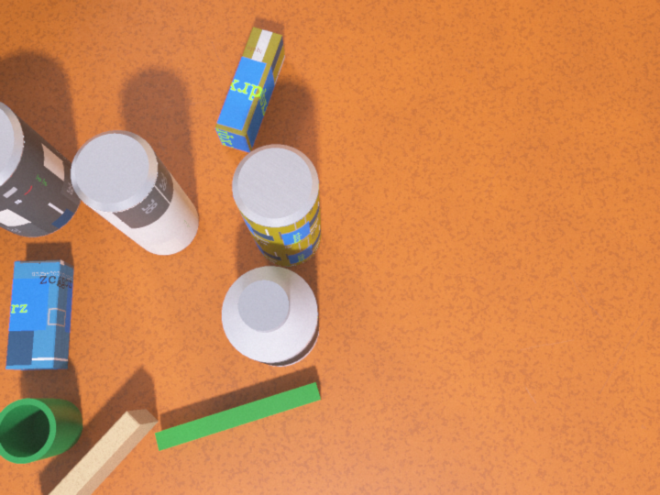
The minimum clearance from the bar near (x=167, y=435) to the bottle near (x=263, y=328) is 0.7 inches.
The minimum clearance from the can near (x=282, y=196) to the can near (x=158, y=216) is 1.8 inches.
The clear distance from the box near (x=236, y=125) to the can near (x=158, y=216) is 2.1 inches.
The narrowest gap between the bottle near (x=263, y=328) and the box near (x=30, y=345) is 5.3 inches.
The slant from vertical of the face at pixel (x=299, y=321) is 35 degrees.
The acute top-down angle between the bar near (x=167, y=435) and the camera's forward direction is 73 degrees.
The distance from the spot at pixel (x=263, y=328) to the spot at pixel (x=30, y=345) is 8.2 inches.
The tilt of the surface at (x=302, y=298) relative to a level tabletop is 55 degrees.
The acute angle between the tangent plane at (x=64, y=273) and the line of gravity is 0 degrees.
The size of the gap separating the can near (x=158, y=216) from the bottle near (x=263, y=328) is 2.6 inches.
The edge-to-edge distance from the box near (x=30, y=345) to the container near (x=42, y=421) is 0.8 inches.
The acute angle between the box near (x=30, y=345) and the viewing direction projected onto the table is 2 degrees.
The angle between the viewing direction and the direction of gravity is 13 degrees.
